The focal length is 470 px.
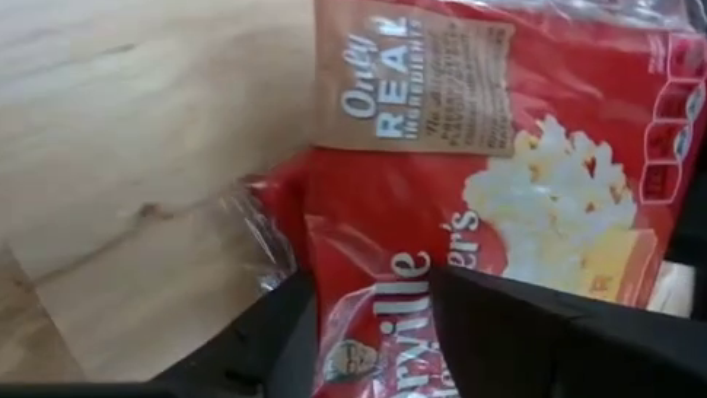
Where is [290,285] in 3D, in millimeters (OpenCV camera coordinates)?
(-12, 17, 92)

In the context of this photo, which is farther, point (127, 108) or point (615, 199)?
point (615, 199)

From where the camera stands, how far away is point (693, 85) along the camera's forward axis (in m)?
0.13

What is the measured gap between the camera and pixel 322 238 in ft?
0.34

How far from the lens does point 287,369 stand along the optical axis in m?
0.07

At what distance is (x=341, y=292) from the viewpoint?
0.11 meters

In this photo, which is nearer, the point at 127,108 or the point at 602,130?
the point at 127,108

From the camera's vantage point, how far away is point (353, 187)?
105 millimetres

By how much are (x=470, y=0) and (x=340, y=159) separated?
50 millimetres

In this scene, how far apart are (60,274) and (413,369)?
83 millimetres

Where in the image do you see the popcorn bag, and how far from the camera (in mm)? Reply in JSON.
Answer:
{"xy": [500, 159], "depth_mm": 116}

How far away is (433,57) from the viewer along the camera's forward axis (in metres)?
0.11

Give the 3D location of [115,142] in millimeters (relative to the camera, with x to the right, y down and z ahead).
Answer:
(-46, -11, 90)

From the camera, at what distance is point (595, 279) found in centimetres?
13.2

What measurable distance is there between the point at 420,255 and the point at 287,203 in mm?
33

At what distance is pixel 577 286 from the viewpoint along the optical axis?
130 mm

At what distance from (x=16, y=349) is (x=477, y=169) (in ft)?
0.33
